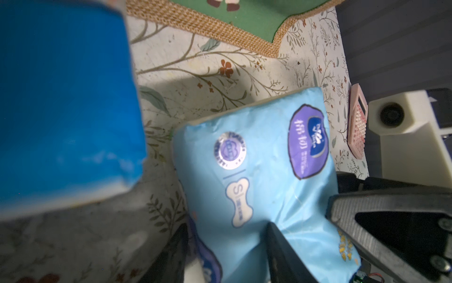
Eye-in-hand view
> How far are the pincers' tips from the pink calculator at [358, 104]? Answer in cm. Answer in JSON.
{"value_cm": 42.7}
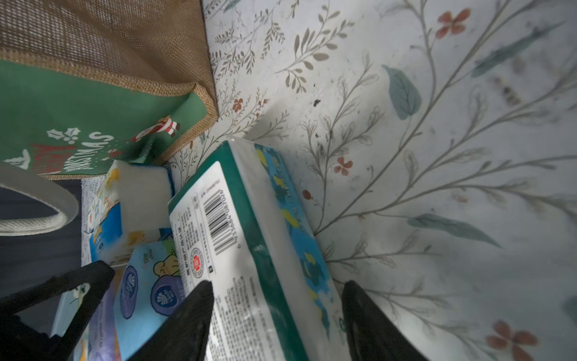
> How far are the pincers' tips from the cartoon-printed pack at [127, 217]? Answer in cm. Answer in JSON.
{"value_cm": 21.4}
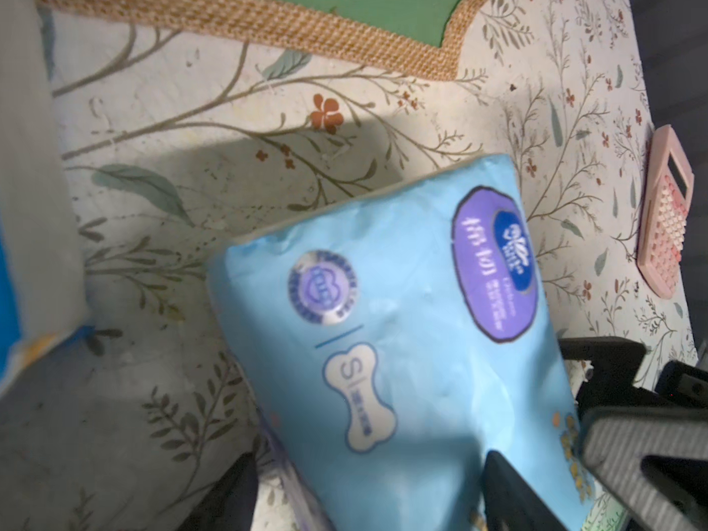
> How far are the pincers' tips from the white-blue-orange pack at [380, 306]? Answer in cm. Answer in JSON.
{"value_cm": 4.9}
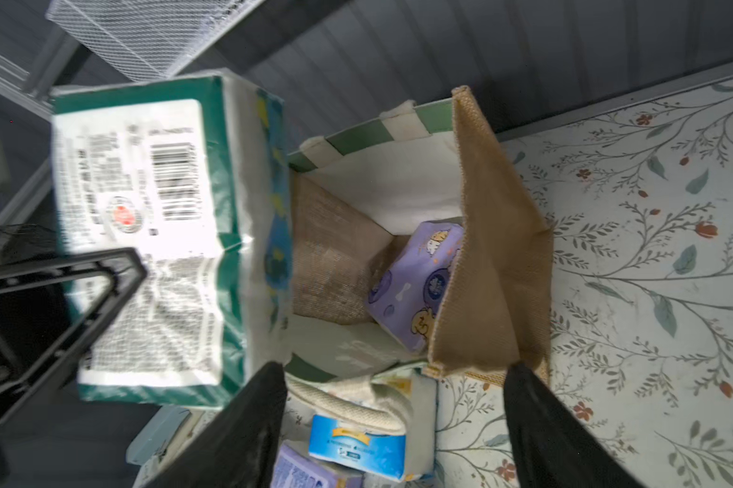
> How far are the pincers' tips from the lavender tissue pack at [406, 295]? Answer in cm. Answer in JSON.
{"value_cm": 25.8}
